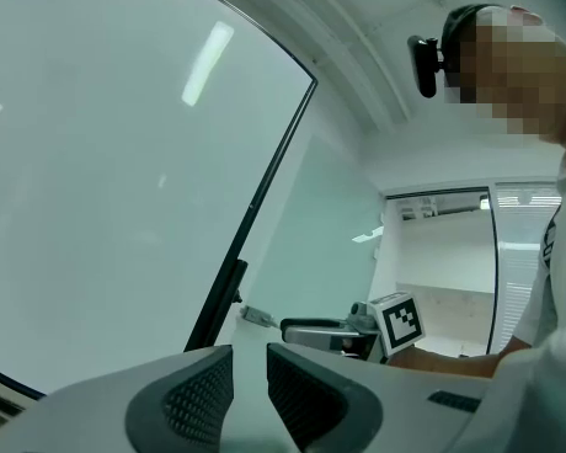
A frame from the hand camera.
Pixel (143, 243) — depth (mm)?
198
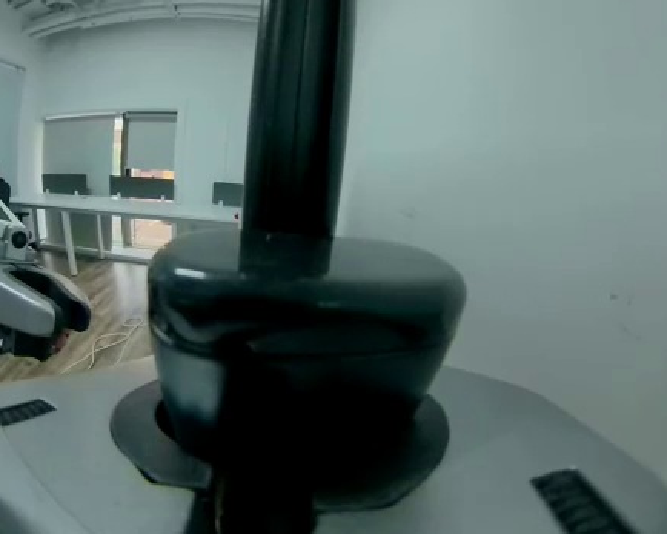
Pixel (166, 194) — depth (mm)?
1999
